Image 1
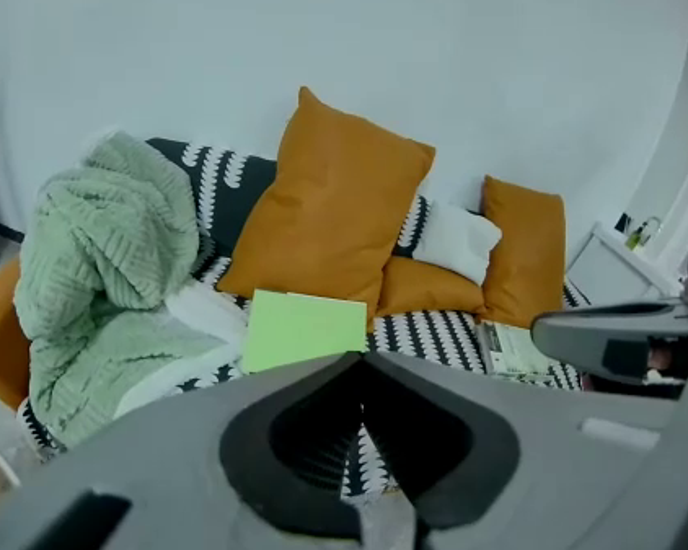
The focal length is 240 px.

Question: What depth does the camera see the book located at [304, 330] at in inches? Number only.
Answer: 19.3

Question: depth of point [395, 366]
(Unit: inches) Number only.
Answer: 3.8

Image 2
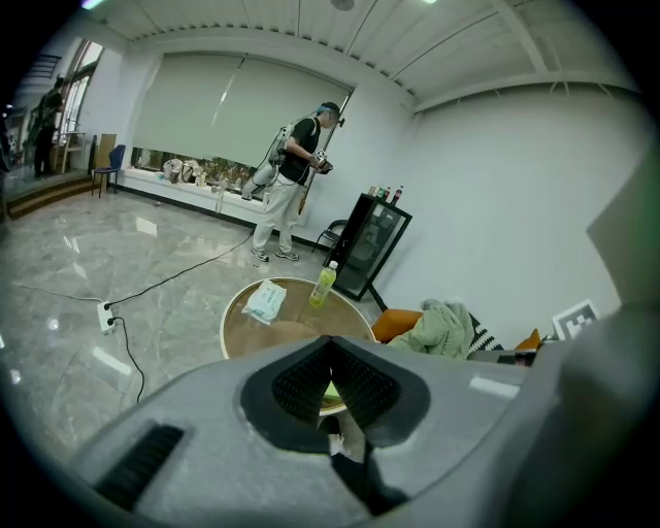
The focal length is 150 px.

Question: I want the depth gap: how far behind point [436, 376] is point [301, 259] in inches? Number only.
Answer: 77.3

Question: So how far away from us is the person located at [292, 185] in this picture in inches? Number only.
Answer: 53.4

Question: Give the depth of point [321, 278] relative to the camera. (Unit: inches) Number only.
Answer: 24.5

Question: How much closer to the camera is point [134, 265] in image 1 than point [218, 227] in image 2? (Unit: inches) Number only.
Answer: 54.7

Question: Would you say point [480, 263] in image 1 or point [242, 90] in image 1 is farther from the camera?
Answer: point [480, 263] in image 1

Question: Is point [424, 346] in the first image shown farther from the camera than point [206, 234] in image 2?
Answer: no

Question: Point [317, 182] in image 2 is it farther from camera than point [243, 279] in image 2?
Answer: yes

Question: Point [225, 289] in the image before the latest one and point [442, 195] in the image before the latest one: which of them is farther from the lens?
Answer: point [442, 195] in the image before the latest one

